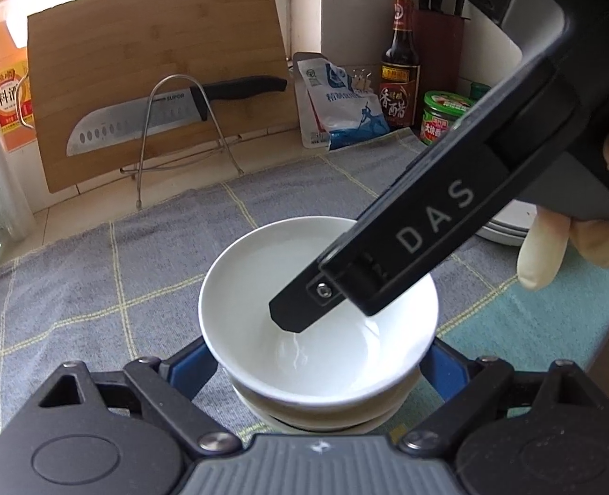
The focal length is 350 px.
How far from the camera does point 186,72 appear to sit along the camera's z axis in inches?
15.15

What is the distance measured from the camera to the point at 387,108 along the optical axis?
536mm

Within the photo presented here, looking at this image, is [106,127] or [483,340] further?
[106,127]

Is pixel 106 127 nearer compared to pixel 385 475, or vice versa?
pixel 385 475

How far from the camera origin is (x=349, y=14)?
1.656ft

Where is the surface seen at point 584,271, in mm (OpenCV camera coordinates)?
(294, 24, 282)

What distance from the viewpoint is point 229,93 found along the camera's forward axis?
40.4cm

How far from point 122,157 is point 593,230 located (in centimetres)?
44.0

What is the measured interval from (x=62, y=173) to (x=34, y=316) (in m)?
0.175

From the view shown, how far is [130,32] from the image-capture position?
1.108ft

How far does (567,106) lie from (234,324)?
148 mm

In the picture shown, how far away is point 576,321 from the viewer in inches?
9.30

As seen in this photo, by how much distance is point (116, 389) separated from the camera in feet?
0.282

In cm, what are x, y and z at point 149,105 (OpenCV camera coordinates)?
(-18.5, -16.8, 36.4)

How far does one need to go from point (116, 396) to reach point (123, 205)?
376 mm

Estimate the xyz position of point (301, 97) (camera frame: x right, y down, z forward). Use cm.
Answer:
(-0.6, -23.1, 50.7)

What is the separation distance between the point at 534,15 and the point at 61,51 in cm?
46.7

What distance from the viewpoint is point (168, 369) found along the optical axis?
0.339 ft

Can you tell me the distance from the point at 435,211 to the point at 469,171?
1.2cm

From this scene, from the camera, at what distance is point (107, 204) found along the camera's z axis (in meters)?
0.411

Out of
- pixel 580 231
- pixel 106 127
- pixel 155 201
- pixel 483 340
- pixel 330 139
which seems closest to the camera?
pixel 580 231

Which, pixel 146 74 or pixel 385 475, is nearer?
pixel 385 475

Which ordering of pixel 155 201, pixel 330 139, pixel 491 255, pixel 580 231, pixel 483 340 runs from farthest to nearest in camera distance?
pixel 330 139 → pixel 155 201 → pixel 491 255 → pixel 483 340 → pixel 580 231
